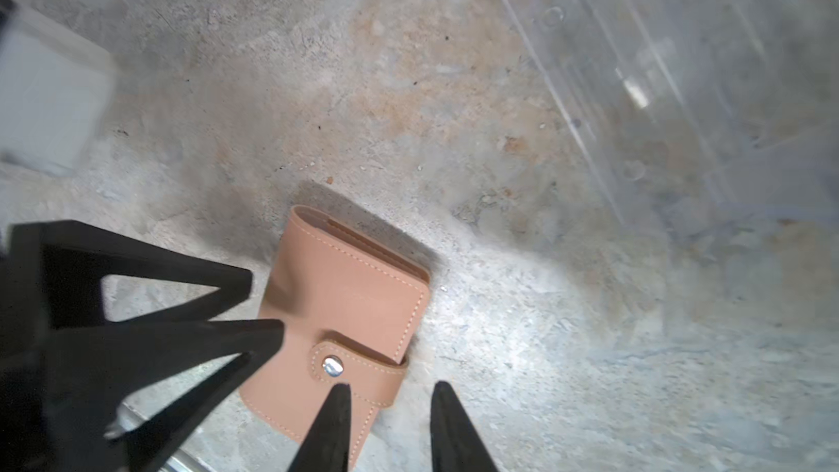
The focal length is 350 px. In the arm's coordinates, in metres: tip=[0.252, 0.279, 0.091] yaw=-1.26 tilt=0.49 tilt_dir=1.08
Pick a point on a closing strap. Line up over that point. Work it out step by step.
Closing strap: at (373, 377)
Spot straight below the gripper: (437, 297)
Offset right in the image ≈ -0.028 m
Offset up in the image ≈ -0.034 m
Image right, in the arm's axes = (cos(yaw), sin(yaw)) = (cos(-1.26), sin(-1.26)) = (0.306, -0.952)
Image up, in the arm's axes = (-sin(yaw), cos(yaw)) = (0.952, 0.306)
Move = offset right × image right + offset up × image up = -0.028 × (0.306, -0.952) + (-0.034) × (0.952, 0.306) = (-0.041, 0.016) m
Goal = tip + move = (0.252, 0.279) + (-0.041, 0.016) = (0.211, 0.295) m
Length of the move = √((-0.041)² + 0.016²) = 0.044 m
Lined up before moving (within 0.02 m)? 0.044 ≥ 0.02, so no
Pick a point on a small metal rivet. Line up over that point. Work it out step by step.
Small metal rivet: at (331, 364)
Spot straight below the gripper: (437, 297)
Offset right in the image ≈ -0.048 m
Offset up in the image ≈ -0.031 m
Image right, in the arm's axes = (cos(yaw), sin(yaw)) = (cos(-1.26), sin(-1.26)) = (0.306, -0.952)
Image up, in the arm's axes = (-sin(yaw), cos(yaw)) = (0.952, 0.306)
Move = offset right × image right + offset up × image up = -0.048 × (0.306, -0.952) + (-0.031) × (0.952, 0.306) = (-0.044, 0.036) m
Goal = tip + move = (0.252, 0.279) + (-0.044, 0.036) = (0.208, 0.315) m
Length of the move = √((-0.044)² + 0.036²) = 0.057 m
Lined up before moving (within 0.02 m)? 0.057 ≥ 0.02, so no
